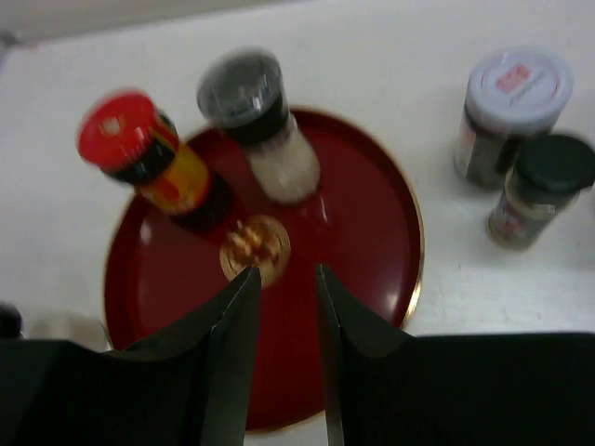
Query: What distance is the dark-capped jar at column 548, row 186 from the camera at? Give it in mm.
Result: approximately 199 millimeters
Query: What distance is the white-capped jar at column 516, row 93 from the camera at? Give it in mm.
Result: approximately 234 millimeters
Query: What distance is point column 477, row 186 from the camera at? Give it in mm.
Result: approximately 313 millimeters
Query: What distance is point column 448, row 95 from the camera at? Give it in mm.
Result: approximately 357 millimeters
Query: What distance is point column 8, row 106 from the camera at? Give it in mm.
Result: approximately 566 millimeters
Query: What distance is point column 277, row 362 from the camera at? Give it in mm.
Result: approximately 299 millimeters
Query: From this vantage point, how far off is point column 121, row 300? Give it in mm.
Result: approximately 355 millimeters
